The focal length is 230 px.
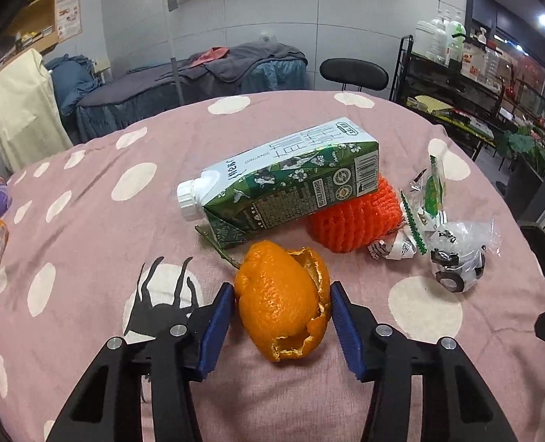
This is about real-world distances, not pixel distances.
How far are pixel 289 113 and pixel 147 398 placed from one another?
1.115 feet

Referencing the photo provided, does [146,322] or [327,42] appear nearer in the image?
[146,322]

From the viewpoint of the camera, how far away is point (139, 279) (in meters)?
0.149

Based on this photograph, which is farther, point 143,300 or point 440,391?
point 143,300

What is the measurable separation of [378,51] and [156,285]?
4.175ft

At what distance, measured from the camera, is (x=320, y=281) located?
114 millimetres

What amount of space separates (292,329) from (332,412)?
5.4 cm

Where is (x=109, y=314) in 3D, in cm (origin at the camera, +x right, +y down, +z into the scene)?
(-12.6, 6.9, 13.1)

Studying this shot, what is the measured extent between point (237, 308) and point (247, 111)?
28.4 cm

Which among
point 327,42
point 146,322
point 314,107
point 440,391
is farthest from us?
point 327,42

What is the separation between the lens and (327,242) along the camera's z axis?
0.183 m

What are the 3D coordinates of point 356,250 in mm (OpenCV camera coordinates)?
(75, 26, 193)

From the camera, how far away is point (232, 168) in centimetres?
14.3

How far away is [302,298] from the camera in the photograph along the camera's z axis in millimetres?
101

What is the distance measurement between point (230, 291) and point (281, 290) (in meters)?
0.027

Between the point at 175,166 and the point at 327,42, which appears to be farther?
the point at 327,42

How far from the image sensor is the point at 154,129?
344mm

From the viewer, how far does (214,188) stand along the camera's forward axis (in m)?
0.135

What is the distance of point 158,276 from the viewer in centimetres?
14.5

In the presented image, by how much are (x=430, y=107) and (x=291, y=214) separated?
612mm

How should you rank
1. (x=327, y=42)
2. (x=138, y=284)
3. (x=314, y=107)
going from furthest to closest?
(x=327, y=42) > (x=314, y=107) > (x=138, y=284)

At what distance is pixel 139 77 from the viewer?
0.989m

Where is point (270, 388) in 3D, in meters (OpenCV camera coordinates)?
(-0.002, 0.086, 0.094)
